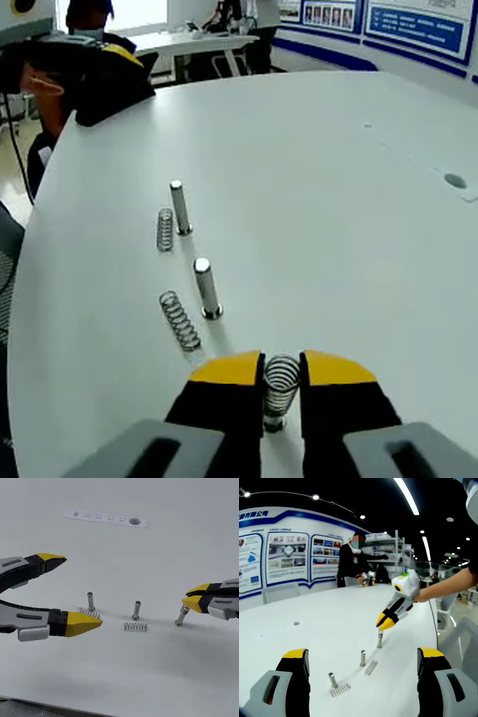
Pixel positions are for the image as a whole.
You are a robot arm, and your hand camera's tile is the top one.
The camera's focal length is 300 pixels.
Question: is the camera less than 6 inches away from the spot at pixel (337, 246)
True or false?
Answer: False

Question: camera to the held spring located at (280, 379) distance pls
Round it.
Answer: Its depth is about 4 inches.

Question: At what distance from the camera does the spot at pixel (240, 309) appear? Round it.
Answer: Somewhere near 9 inches.

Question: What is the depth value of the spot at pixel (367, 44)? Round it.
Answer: The depth is 89 inches.

